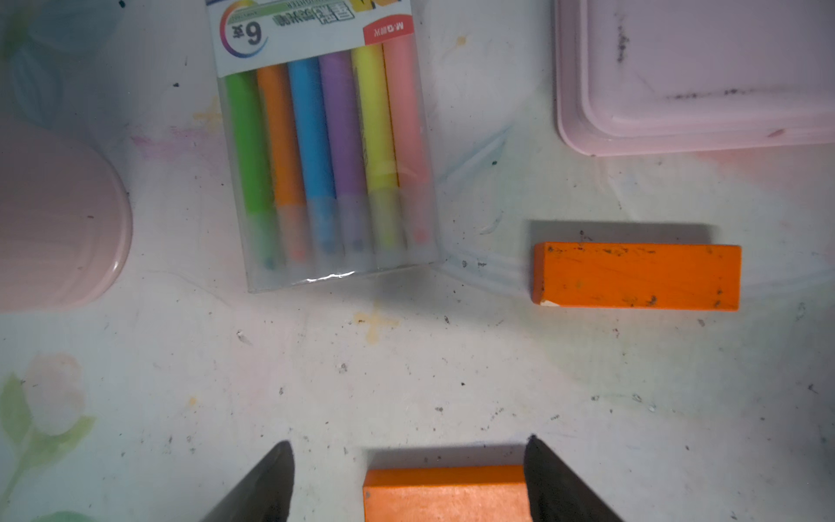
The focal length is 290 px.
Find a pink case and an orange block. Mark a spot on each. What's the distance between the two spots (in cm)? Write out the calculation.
Pink case: pixel (679, 75), depth ≈ 11.4 cm
Orange block: pixel (584, 274), depth ≈ 13.8 cm
Difference in the image plane ≈ 7.6 cm
Depth difference = 13.8 − 11.4 = 2.4 cm
Distance = √(difference in the image plane² + depth difference²) = √(7.6² + 2.4²) = 8.0 cm
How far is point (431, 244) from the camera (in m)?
0.145
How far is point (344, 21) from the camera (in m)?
0.138
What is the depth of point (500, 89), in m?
0.149
